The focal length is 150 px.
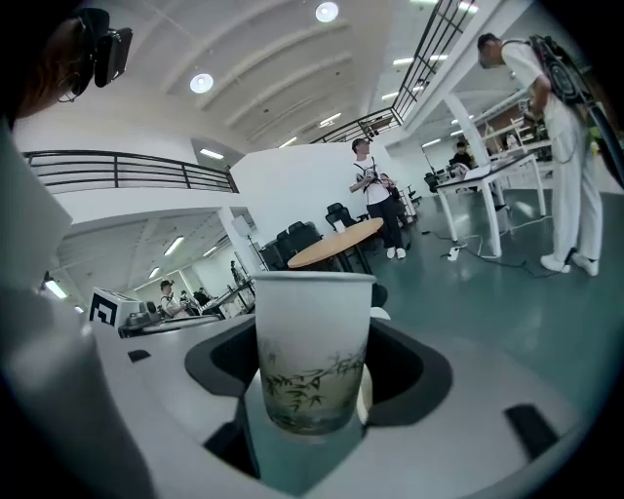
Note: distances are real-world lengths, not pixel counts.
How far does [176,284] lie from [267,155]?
759.7 cm

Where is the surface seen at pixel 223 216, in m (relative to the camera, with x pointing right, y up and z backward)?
(-2.082, 0.752, -3.089)

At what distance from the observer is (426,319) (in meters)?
0.838

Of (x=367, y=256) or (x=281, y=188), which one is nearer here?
(x=367, y=256)

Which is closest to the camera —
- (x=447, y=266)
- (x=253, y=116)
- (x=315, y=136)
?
(x=447, y=266)

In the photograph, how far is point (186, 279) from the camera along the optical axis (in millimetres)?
6318

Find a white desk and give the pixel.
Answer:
(487,175)

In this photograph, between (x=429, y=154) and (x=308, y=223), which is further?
(x=429, y=154)

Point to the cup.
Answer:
[313, 341]

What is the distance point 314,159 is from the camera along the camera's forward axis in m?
3.091

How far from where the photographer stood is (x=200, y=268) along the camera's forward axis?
7093 mm

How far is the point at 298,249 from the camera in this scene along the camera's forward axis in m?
2.845

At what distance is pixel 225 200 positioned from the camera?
3191mm

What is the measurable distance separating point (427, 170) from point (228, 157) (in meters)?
7.749

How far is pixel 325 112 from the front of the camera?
5.332 metres

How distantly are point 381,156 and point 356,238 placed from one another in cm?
309.0

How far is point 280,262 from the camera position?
303.3cm

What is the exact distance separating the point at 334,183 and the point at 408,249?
208.5cm

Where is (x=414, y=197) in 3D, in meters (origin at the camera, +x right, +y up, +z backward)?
(3.683, 1.877, -4.564)
